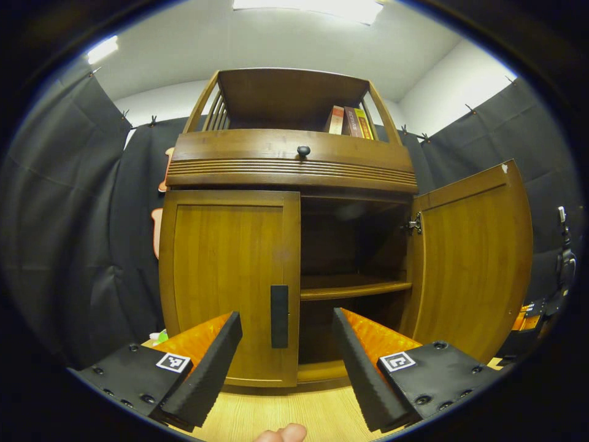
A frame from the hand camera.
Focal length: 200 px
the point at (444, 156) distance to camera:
94.9 centimeters
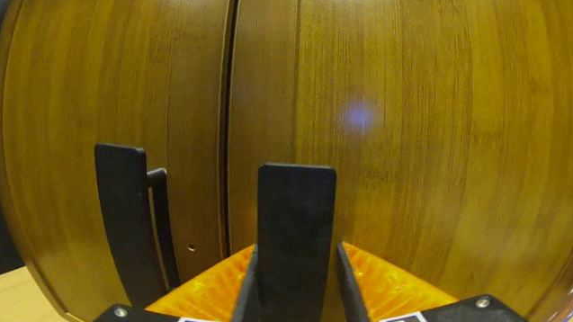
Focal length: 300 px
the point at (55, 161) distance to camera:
15.1 centimeters
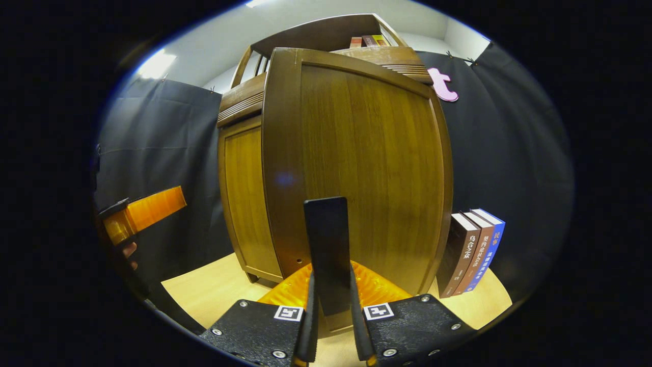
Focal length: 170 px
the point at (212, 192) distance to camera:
84.0 centimeters
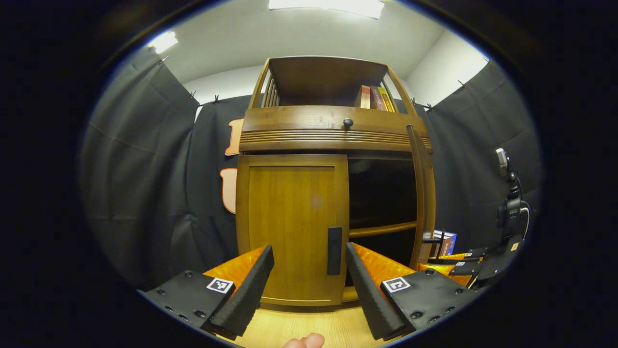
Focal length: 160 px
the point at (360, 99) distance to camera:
58.4 centimeters
